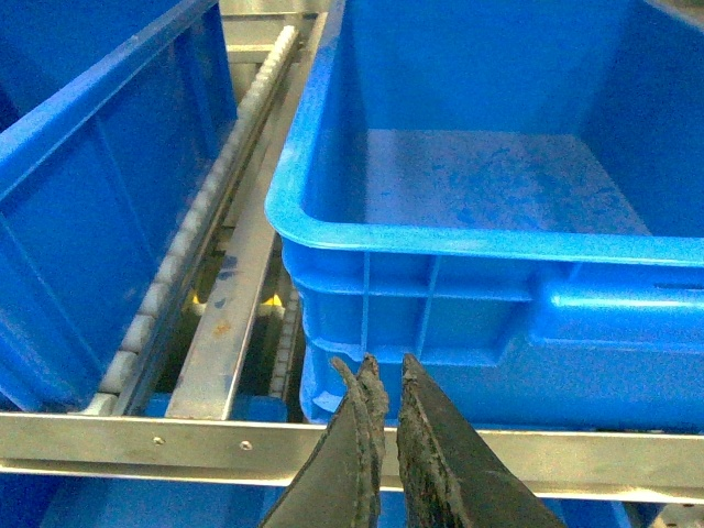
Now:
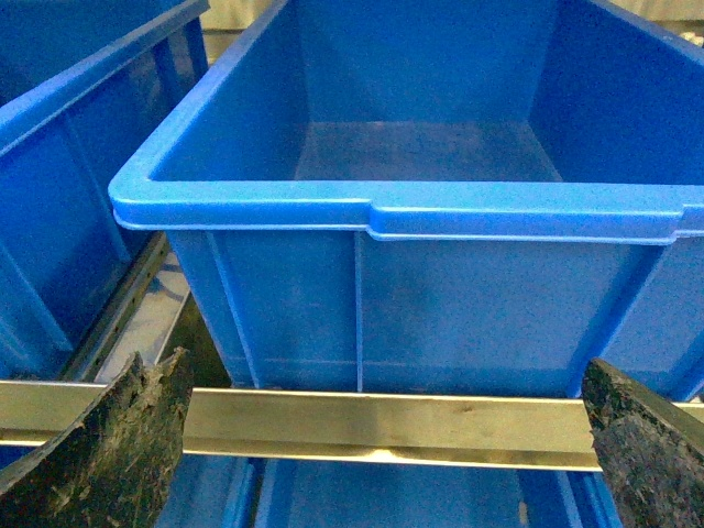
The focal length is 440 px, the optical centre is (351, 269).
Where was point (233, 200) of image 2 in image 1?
moved
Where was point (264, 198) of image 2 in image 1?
moved
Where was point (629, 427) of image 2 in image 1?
on the gripper
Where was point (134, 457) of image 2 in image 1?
on the gripper
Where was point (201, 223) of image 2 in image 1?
moved
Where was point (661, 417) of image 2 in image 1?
on the gripper
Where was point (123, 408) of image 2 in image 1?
on the gripper
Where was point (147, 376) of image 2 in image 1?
on the gripper
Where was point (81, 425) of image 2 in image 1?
on the gripper
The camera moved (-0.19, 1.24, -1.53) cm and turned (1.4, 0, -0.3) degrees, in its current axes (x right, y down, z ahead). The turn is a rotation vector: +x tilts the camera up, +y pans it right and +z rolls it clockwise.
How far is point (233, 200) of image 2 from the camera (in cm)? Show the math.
Same point in image 1: it moved, so can't triangulate
Depth by eye ≈ 17.0 cm
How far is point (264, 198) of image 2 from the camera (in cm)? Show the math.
Same point in image 1: it moved, so can't triangulate
Depth by eye ≈ 17.0 cm
